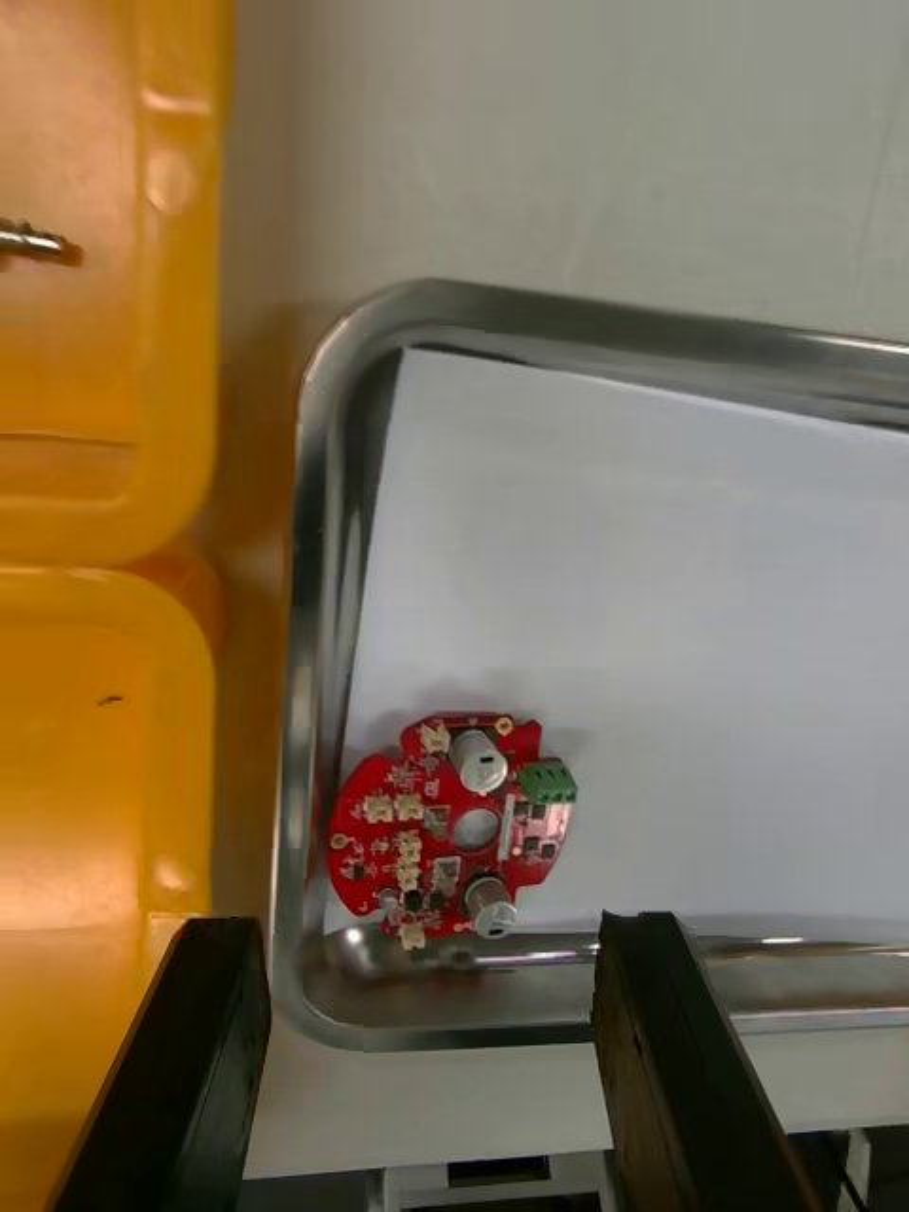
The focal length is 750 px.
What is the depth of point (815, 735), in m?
0.291
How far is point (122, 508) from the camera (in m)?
0.162
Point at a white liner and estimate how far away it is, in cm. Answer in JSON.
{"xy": [663, 606], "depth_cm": 26.4}
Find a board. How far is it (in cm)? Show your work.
Position in the image: (457, 853)
Endpoints: (383, 933), (514, 718)
Size in pixels = sqrt((514 - 383)^2 + (933 - 718)^2) = 252 px
Real size ≈ 9.4 cm
Depth = focal length * real size / size in pixels = 750 * 9.4 / 252 = 28.0 cm
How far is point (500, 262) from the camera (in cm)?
22.4
